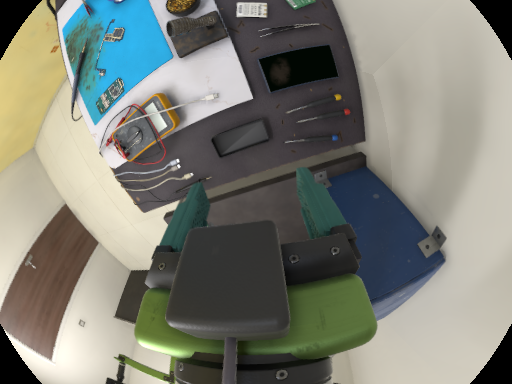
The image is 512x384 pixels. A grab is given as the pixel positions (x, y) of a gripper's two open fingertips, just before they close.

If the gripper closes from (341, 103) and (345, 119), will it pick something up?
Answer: Yes

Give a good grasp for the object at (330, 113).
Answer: [[322, 107], [329, 123]]

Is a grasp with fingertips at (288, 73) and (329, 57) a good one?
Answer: No

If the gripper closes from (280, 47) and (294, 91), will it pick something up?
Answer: Yes

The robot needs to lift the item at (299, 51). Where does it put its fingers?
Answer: [[292, 45], [307, 88]]

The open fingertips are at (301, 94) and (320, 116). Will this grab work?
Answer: No

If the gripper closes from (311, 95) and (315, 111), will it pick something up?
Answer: Yes

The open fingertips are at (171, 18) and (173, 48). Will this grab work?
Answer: Yes

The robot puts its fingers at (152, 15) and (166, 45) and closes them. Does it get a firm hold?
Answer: No

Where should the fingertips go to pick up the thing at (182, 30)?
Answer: [[171, 49], [184, 11]]

